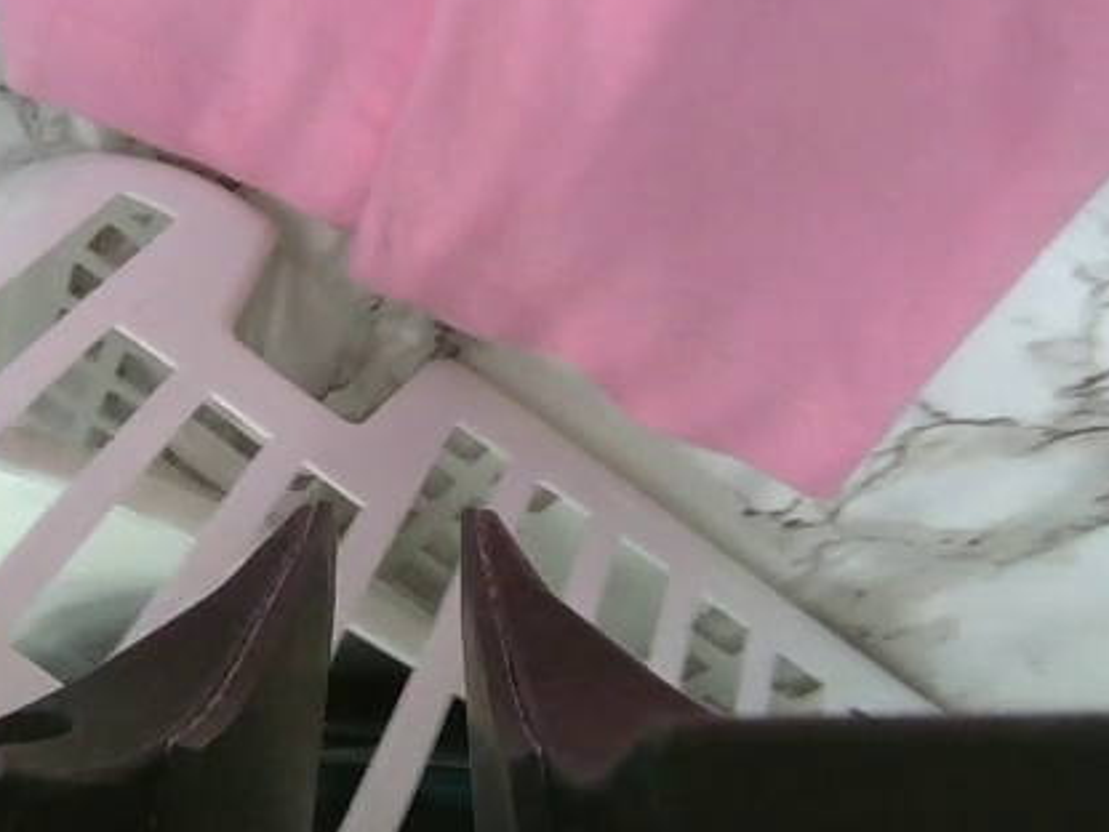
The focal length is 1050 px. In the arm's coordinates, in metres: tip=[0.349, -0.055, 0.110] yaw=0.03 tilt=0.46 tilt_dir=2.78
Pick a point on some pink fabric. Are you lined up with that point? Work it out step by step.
Pink fabric: pixel (691, 65)
Going straight down, the gripper lands at: (602, 211)
Error right in the image ~ 0.014 m
Error up in the image ~ 0.034 m
Image right, in the arm's axes = (cos(yaw), sin(yaw)) = (cos(0.03), sin(0.03)) = (1.000, 0.030)
Image up, in the arm's axes = (-sin(yaw), cos(yaw)) = (-0.030, 1.000)
Move = error right * image right + error up * image up = 0.014 * (1.000, 0.030) + 0.034 * (-0.030, 1.000) = (0.013, 0.034) m
Goal = tip + move = (0.349, -0.055) + (0.013, 0.034) = (0.362, -0.021) m
Length of the move = sqrt(0.013**2 + 0.034**2) = 0.036 m
Lined up (within 0.02 m)? 0.036 >= 0.02, so no
